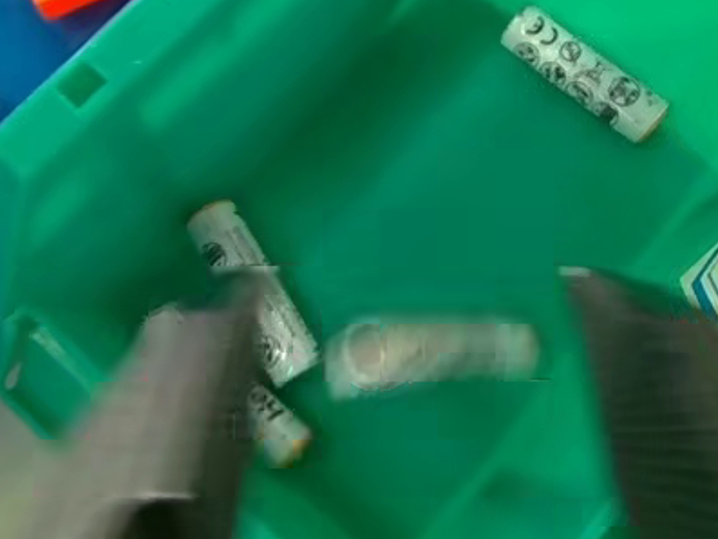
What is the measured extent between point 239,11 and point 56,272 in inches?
2.49

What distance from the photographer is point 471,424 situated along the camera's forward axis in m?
0.190

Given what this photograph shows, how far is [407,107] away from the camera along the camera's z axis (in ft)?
0.684

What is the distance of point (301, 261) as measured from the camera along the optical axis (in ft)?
0.636

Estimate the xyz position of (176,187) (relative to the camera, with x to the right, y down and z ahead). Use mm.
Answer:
(-43, -19, 166)

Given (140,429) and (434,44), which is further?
(434,44)

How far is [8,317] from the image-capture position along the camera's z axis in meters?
0.133

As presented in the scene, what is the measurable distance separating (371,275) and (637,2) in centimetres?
9.9

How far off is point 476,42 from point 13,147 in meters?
0.146

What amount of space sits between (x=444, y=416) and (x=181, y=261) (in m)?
0.080

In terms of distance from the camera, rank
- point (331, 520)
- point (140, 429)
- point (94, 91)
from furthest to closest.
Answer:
point (331, 520), point (94, 91), point (140, 429)

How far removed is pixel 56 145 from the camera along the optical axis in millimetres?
114

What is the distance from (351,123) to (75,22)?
0.282 ft

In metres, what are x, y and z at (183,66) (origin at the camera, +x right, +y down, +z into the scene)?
(-0.033, -0.038, 0.130)

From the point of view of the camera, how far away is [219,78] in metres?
0.145

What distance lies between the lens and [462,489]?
18.6 cm

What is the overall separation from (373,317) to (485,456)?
0.150 feet

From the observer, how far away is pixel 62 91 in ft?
0.379

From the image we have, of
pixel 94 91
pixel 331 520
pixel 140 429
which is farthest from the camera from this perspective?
pixel 331 520

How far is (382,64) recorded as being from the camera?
21.1cm

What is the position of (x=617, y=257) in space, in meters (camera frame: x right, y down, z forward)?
(0.072, -0.004, 0.205)

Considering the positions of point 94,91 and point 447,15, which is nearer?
point 94,91

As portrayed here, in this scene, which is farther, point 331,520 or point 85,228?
point 331,520
